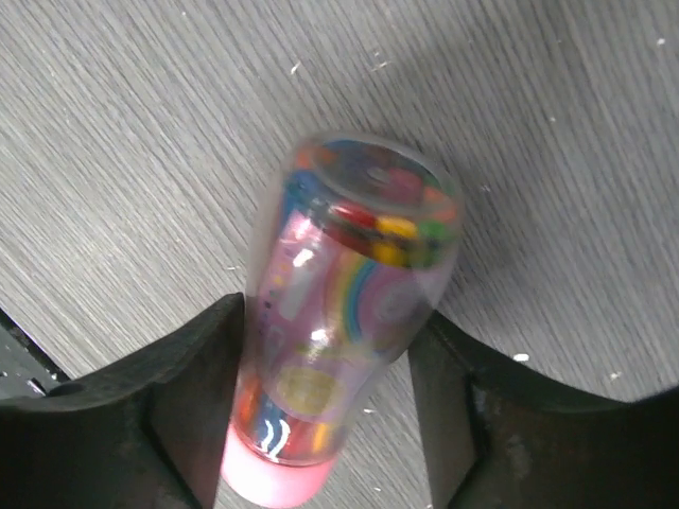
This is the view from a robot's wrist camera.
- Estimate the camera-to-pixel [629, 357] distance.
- Seen from the camera, pixel [629, 357] lies at a depth of 143 mm.
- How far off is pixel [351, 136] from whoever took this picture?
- The estimated depth of pixel [351, 136] from the camera is 123 mm.
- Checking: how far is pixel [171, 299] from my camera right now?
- Seen from the camera, pixel [171, 299] lies at a depth of 174 mm.
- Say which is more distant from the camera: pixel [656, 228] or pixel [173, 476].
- Ranking pixel [656, 228] and pixel [173, 476] by depth, the farther comes out as pixel [656, 228].
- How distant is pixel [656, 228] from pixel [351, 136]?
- Going straight from pixel [351, 136] to pixel [656, 228] covers 85 mm.
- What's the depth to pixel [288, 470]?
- The camera sees pixel [288, 470] at a depth of 137 mm.
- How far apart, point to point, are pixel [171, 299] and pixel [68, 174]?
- The 3D distance between pixel [171, 299] and pixel [68, 174] comes to 56 mm.
